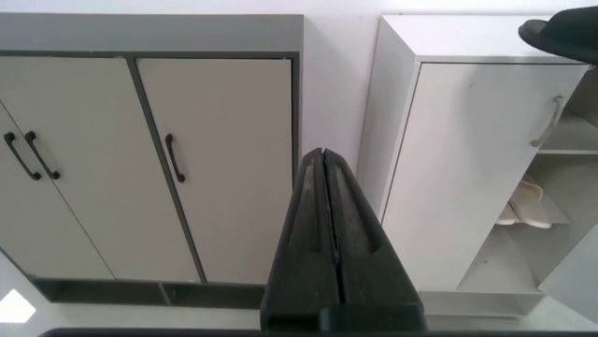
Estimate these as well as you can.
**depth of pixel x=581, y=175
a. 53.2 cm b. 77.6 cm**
b

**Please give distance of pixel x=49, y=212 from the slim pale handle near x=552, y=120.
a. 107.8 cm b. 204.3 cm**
a

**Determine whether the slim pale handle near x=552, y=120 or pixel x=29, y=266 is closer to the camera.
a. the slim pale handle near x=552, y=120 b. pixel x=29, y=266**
a

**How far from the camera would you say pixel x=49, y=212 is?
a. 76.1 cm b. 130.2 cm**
a

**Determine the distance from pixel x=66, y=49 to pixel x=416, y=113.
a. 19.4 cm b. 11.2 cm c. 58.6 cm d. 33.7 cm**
c

